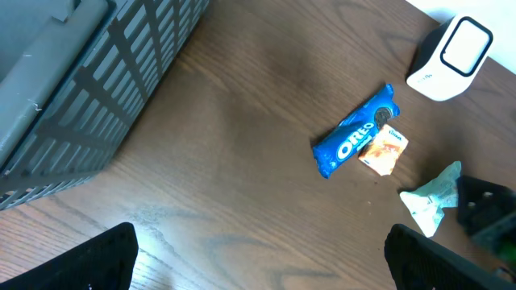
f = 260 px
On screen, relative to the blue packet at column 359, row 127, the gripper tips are lower.
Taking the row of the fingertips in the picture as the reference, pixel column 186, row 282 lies below it.
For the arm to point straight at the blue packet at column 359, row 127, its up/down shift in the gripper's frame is 84 millimeters down.
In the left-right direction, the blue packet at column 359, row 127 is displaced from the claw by 157 millimeters right.
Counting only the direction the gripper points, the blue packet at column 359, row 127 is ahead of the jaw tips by 314 millimeters.
